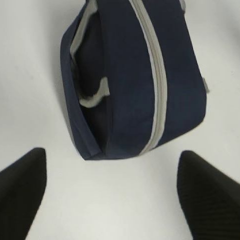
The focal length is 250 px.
1. Camera distance of the lunch bag @ (135, 80), in centimeters? Tell me briefly.
26.1cm from the camera.
2. Give me the difference in range between the spot at pixel (120, 172) and the spot at pixel (124, 10), the first being farther. Measure in centimeters. Tell me briefly.
Roughly 18.6cm.
3. Give me the range from the camera to the spot at pixel (90, 208). Measure in centimeters. Answer in a sentence.
It's roughly 43.0cm from the lens.
4. depth of the spot at pixel (33, 143)
Measure in centimeters. Tell me briefly.
42.6cm, roughly.
5. I'd like the distance from the camera to the spot at pixel (92, 160). Measure in centimeters. Answer in a sentence.
I'd say 44.5cm.
6. I want to know how far the spot at pixel (230, 194) is from the camera. Measure in centimeters. Answer in a sentence.
I'd estimate 8.2cm.
